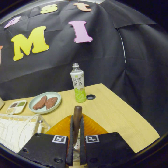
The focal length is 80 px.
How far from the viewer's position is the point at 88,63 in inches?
25.06

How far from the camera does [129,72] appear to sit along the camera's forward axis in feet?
2.261

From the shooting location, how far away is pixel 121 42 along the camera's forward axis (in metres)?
0.629

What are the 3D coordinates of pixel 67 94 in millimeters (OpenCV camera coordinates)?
(-113, 85, 514)

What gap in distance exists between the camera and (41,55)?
0.490 meters

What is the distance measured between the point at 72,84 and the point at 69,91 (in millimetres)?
112

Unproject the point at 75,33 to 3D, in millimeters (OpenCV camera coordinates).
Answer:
(-57, -499, 499)

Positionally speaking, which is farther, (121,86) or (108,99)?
(121,86)

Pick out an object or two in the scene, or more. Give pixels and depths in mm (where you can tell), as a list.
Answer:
- spoon [77, 116]: 117 mm
- orange plate [92, 127]: 93 mm
- small tray [17, 106]: 332 mm
- bottle [78, 85]: 358 mm
- green dish [45, 102]: 387 mm
- white rack [12, 129]

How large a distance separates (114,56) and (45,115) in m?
0.794

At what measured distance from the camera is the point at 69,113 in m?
0.321

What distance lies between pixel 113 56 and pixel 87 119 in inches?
29.04

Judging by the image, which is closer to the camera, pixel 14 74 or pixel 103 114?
pixel 103 114

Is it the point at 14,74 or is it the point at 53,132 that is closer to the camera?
the point at 53,132

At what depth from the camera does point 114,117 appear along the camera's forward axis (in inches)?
10.36

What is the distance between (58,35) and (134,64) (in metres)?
0.746

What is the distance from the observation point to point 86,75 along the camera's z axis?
0.672 m

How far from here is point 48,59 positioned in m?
0.525
